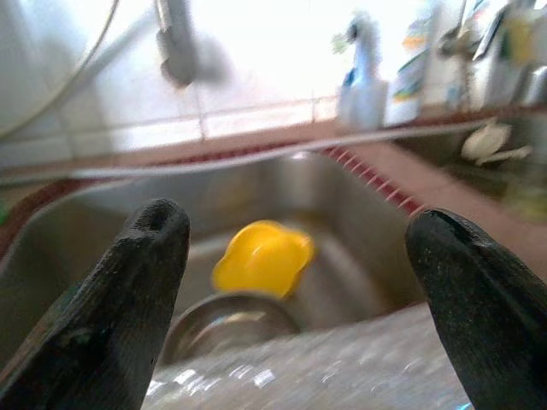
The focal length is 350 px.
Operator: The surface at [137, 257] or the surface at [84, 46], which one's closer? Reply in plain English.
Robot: Looking at the surface at [84, 46] and the surface at [137, 257], the camera sits closer to the surface at [137, 257].
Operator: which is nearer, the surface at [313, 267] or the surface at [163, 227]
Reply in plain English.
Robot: In this photo, of the surface at [313, 267] and the surface at [163, 227], the one closer to the camera is the surface at [163, 227].
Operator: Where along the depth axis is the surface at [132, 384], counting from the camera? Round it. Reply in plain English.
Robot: The range from the camera to the surface at [132, 384] is 7cm.
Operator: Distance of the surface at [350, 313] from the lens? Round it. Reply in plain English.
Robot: Relative to the camera, the surface at [350, 313] sits at a depth of 42cm.
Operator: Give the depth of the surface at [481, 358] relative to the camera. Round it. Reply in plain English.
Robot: The surface at [481, 358] lies at roughly 7cm from the camera.
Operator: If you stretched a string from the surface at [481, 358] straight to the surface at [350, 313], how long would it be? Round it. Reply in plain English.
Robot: The vector from the surface at [481, 358] to the surface at [350, 313] has a length of 36cm.
